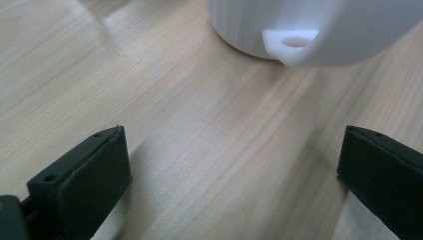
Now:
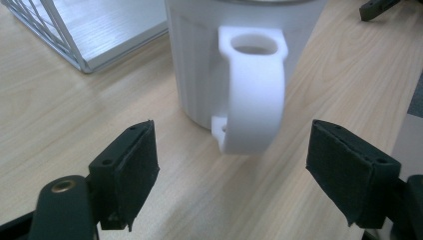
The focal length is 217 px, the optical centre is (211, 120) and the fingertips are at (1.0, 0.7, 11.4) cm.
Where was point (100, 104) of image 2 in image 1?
[107, 32]
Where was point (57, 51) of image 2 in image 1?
out of view
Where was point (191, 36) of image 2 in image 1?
out of view
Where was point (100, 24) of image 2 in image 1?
out of view
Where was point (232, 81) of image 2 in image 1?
out of view
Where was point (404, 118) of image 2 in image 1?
out of view
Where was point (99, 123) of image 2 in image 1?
[108, 54]
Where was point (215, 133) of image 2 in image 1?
[273, 49]
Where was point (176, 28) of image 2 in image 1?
out of view
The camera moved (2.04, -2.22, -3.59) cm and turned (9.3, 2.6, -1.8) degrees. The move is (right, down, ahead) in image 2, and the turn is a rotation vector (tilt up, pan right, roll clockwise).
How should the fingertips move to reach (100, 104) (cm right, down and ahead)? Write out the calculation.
In image 1: (107, 32)
Lens distortion: small
Without the rotation = (107, 32) rotated by (-9.3, -2.6, 1.8) degrees = (103, 66)
Parallax in y = 66 - 104 = -38 px
Pixels from centre = 66 - 120 = -54 px
Depth = (focal length · move down - pixels from centre · move ahead) / parallax = (217 · (-2.22) - (-54) · (-3.59)) / (-38) = (-481.74 - 193.86) / (-38) = -675.6 / (-38) = 17.8 cm
Right of the camera = (x - centre x) · depth / focal length = (100 - 211) · 17.8 / 217 = -9.1 cm
Down from the camera = (y - centre y) · depth / focal length = (104 - 120) · 17.8 / 217 = -1.3 cm
Offset = (right, down, depth) - fingertips = (-9.1, -1.3, 17.8) - (1.0, 0.7, 11.4) = (-10.1, -2.0, 6.4) cm
Is that point where the fingertips would close? no
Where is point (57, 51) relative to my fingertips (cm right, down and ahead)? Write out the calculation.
In image 1: out of view, so can't triangulate
Depth by eye ≈ 20.7 cm
Right of the camera ≈ -14.9 cm
Down from the camera ≈ -6.6 cm
Offset = (right, down, depth) - fingertips = (-14.9, -6.6, 20.7) - (1.0, 0.7, 11.4) = (-15.9, -7.3, 9.3) cm
Is that point where the fingertips would close? no
